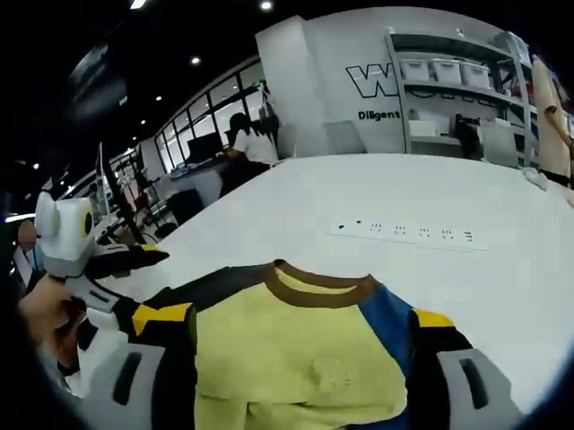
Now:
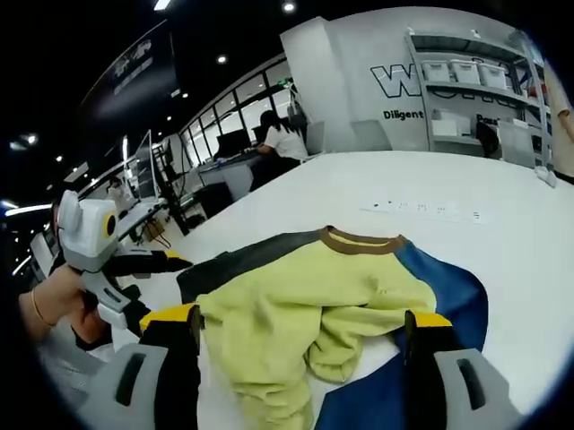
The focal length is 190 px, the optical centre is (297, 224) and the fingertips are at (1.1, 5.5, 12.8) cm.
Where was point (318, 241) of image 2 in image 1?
[261, 284]
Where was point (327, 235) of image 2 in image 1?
[274, 274]
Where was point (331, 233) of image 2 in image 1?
[279, 271]
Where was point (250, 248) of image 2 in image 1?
[192, 285]
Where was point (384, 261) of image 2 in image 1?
[344, 317]
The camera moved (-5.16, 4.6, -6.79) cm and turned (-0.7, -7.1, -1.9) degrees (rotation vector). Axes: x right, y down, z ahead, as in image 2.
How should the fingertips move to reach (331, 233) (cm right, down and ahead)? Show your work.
In image 1: (279, 271)
Lens distortion: small
With the camera's turn undone = (279, 271) rotated by (0.7, 7.1, 1.9) degrees = (301, 268)
Disparity in y = 268 − 233 = 35 px
Pixels from centre = 268 − 224 = 44 px
Depth = (focal length × move down − pixels from centre × move ahead) / disparity = (190 × 4.6 − 44 × (-6.79)) / 35 = (874 − (-298.76)) / 35 = 1172.76 / 35 = 33.5 cm
Right of the camera = (x − centre x) × depth / focal length = (331 − 297) × 33.5 / 190 = 6.0 cm
Down from the camera = (y − centre y) × depth / focal length = (233 − 224) × 33.5 / 190 = 1.6 cm
From the fingertips = (right, down, depth) − fingertips = (6.0, 1.6, 33.5) − (1.1, 5.5, 12.8) = (4.9, -3.9, 20.7) cm
Would the fingertips close on that exact spot? no
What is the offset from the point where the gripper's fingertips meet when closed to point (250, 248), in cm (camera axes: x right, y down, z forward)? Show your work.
In image 1: (192, 285)
Lens distortion: too large to triangulate
Depth ≈ 33.6 cm
Right of the camera ≈ -8.6 cm
Down from the camera ≈ 4.3 cm
From the fingertips = (right, down, depth) − fingertips = (-8.6, 4.3, 33.6) − (1.1, 5.5, 12.8) = (-9.7, -1.2, 20.8) cm
Would the fingertips close on that exact spot? no
